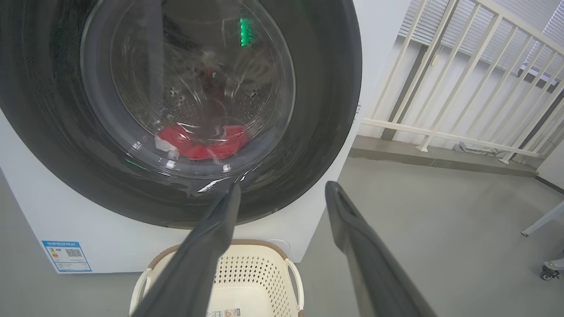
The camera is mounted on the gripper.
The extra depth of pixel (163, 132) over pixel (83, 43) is 15.0 centimetres.
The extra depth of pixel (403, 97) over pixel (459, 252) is 70.2 centimetres.
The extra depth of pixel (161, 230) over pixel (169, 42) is 11.4 centimetres.
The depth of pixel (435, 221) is 103.2 centimetres.
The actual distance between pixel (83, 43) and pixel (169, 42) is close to 11.3 centimetres.
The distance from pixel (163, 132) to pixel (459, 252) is 115.9 centimetres.
